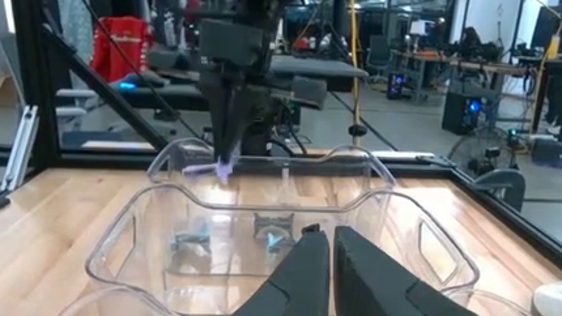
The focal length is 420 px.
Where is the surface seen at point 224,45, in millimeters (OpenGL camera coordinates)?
(-49, 98, -374)

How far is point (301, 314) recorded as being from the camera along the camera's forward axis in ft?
0.200

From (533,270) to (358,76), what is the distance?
814mm

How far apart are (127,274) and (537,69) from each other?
3945 mm

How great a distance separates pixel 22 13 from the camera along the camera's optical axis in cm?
64.5

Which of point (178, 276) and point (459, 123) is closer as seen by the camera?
point (178, 276)

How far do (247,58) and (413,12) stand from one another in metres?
4.784

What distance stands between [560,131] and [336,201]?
3.631 metres

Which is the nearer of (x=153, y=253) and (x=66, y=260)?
(x=153, y=253)

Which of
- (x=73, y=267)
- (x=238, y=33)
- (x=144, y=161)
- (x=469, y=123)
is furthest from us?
(x=469, y=123)

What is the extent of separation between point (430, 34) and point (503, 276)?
4.657 m

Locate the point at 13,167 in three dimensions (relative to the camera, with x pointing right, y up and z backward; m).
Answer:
(-0.412, -0.015, -0.661)

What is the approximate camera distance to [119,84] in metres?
1.176

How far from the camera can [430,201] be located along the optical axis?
0.674 meters

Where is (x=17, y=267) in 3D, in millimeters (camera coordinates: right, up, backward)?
(-277, -115, -447)

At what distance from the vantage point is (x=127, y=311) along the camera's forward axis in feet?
0.789

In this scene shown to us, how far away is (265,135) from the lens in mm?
752

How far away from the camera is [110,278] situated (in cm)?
25.9

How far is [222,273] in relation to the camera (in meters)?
0.450

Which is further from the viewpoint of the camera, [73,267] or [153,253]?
[73,267]

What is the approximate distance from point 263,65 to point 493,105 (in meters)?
3.658

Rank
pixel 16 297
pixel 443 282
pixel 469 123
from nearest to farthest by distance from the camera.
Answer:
1. pixel 443 282
2. pixel 16 297
3. pixel 469 123

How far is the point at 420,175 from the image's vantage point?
2.568 ft
